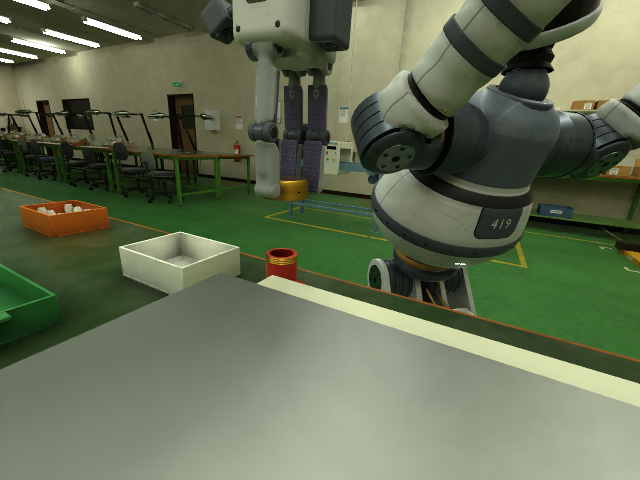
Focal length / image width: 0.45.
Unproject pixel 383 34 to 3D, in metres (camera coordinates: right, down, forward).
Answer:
(1.090, -3.526, 5.124)

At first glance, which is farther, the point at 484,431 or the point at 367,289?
the point at 367,289

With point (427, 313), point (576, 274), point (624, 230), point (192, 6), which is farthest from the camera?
point (192, 6)

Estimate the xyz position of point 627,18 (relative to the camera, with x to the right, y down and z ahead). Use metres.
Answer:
(3.868, -2.786, 3.756)

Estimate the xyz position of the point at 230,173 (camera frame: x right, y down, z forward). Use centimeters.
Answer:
(-226.6, -168.4, 756.1)

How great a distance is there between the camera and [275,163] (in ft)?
0.791

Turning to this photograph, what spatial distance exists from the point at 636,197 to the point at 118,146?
296.25 inches

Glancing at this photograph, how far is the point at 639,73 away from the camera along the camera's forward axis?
382.0cm

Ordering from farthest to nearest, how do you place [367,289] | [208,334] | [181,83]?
[181,83] > [367,289] > [208,334]

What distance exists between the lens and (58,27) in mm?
7265

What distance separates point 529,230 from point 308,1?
4.876 meters

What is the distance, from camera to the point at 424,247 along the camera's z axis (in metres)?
0.561

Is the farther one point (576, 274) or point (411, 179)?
point (576, 274)

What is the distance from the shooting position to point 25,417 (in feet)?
0.316

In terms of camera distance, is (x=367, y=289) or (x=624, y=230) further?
(x=624, y=230)

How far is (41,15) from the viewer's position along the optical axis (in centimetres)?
656.5

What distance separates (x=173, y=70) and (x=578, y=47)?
8.274m

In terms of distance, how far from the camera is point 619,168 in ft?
11.955

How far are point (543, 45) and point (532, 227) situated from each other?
15.667ft

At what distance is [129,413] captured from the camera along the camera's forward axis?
100 mm

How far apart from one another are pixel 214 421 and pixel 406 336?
9.3 centimetres

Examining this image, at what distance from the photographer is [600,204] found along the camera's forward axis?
4307mm

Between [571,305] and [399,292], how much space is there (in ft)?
6.889
